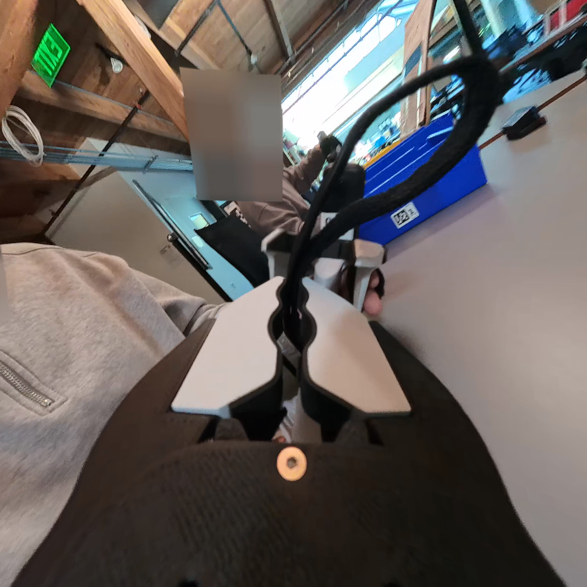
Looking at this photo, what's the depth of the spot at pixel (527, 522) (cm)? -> 10.8 cm from the camera.
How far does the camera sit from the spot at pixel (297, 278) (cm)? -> 12.6 cm or so.
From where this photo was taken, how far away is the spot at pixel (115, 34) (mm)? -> It's 1545 mm away.
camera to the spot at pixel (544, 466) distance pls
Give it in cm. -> It's about 11.8 cm away.
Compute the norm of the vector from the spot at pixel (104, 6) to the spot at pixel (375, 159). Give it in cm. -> Close to 189.8 cm.
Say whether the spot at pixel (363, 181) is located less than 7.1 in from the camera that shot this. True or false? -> false
